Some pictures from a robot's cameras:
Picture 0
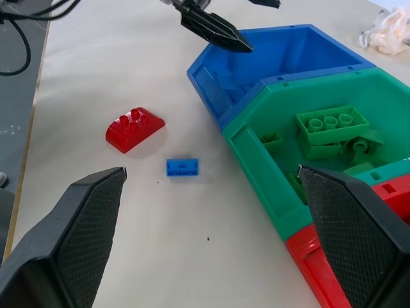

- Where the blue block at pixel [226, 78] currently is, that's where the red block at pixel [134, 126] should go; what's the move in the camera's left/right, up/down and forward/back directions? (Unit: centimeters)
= 10.2 to the right, 6.7 up and 5.6 forward
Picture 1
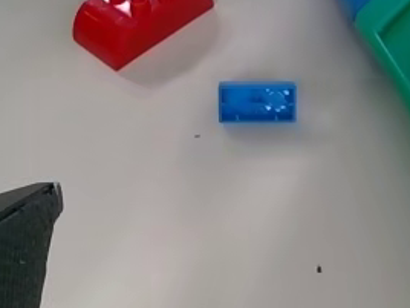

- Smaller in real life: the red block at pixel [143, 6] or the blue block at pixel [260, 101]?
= blue block
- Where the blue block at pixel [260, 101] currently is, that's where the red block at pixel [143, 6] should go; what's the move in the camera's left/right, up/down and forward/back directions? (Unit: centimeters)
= 5.0 to the right, 4.3 down and 2.0 back
